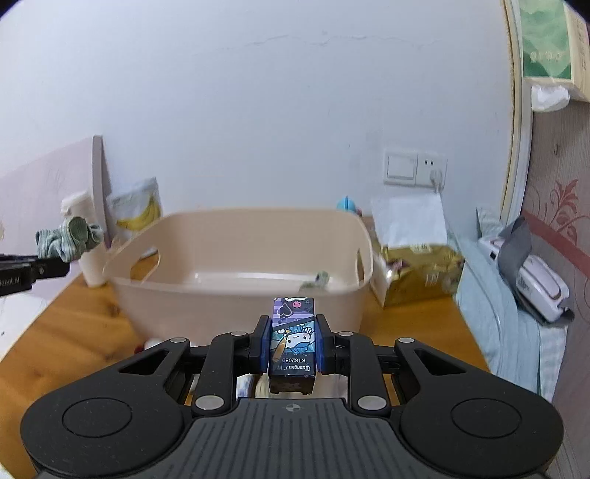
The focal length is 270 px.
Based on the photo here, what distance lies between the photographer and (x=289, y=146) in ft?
2.025

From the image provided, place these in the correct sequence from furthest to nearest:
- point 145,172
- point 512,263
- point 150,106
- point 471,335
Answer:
1. point 145,172
2. point 150,106
3. point 512,263
4. point 471,335

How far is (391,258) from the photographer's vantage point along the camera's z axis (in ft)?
1.185

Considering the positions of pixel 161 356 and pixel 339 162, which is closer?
pixel 161 356

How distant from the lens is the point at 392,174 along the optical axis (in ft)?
2.051

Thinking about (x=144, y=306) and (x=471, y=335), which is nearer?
(x=144, y=306)

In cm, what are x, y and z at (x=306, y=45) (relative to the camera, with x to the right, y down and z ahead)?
(3.1, -48.8, 48.9)

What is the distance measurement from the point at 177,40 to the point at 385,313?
75.8 cm

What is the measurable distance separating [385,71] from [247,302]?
0.604 metres

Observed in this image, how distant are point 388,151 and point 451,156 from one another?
0.585ft

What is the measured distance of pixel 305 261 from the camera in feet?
1.379

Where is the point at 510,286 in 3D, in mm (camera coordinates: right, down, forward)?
(401, 50, 389)

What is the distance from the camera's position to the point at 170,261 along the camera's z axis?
40.6cm

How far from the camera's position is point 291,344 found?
0.365 feet

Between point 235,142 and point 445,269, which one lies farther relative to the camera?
point 235,142

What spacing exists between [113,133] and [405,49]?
31.47 inches

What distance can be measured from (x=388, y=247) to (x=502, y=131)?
0.566 m

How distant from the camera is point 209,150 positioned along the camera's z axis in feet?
2.067

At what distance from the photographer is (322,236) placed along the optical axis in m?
0.399

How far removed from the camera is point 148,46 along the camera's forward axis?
1.583 ft

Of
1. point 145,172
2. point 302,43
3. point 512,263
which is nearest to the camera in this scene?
point 512,263

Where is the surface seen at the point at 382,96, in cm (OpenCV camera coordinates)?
(20.9, -37.8, 53.7)

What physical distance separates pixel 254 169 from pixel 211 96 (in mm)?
217
